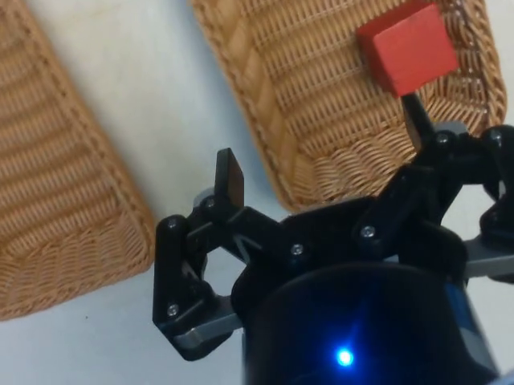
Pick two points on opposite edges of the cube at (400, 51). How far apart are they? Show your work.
Actual size: about 6.6 cm
Edges: (368, 68), (446, 28)
Size in the image = sqrt((446 - 368)^2 + (68 - 28)^2) = 88 px
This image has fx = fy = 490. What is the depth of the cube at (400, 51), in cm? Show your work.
Depth = focal length * actual size / size in the image = 490 * 6.6 / 88 = 36.8 cm
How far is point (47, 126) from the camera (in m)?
0.421
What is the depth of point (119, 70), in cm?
41.2
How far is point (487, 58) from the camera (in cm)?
36.4
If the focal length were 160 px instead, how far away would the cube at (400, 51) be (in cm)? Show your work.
Depth = focal length * actual size / size in the image = 160 * 6.6 / 88 = 12.0 cm
